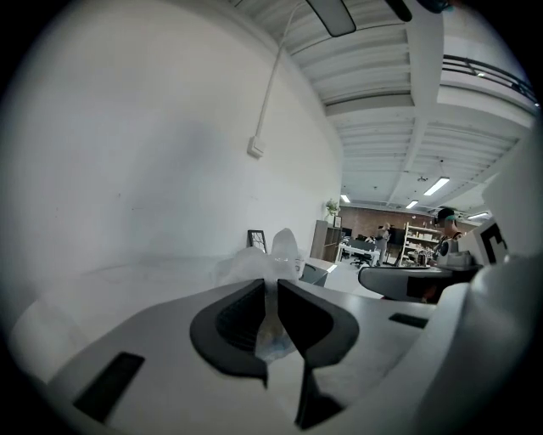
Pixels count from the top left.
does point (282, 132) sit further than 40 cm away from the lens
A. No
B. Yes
B
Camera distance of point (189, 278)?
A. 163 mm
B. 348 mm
B
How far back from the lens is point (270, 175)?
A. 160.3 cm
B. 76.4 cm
B
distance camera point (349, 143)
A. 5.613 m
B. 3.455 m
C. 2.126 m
C
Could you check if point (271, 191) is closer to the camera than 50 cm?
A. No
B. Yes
A
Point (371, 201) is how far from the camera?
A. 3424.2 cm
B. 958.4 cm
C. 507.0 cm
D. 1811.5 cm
C
